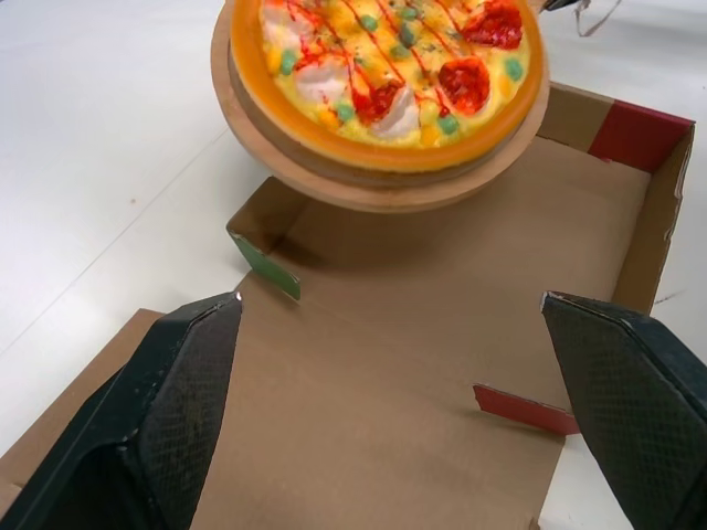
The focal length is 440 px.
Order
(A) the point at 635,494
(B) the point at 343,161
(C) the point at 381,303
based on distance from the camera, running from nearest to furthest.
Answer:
(A) the point at 635,494 → (B) the point at 343,161 → (C) the point at 381,303

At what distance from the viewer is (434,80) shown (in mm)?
224

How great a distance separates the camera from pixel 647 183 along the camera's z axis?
0.306m

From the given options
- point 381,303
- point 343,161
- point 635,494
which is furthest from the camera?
point 381,303

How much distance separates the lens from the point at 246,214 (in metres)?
0.270

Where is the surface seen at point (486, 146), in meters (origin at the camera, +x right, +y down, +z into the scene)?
(0.067, -0.060, 0.220)

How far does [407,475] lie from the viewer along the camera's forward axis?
22.0 centimetres

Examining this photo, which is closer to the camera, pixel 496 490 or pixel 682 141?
pixel 496 490

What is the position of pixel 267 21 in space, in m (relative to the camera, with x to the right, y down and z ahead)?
(-0.045, -0.127, 0.225)

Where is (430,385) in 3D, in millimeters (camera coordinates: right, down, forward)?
(41, 66, 238)

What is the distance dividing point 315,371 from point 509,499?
118mm

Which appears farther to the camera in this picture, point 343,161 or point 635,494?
point 343,161

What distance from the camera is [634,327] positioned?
0.072 metres

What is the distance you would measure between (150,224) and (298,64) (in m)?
0.178

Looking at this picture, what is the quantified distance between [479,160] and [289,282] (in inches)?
4.91

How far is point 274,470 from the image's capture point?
22.6 centimetres

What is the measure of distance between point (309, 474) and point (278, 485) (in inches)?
0.65

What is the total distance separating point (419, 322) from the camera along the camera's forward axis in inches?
10.05

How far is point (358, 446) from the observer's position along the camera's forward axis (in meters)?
0.228

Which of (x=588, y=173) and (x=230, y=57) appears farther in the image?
(x=588, y=173)

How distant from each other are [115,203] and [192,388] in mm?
320

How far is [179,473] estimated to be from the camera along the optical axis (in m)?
0.066

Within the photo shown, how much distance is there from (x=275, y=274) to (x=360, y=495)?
129 millimetres
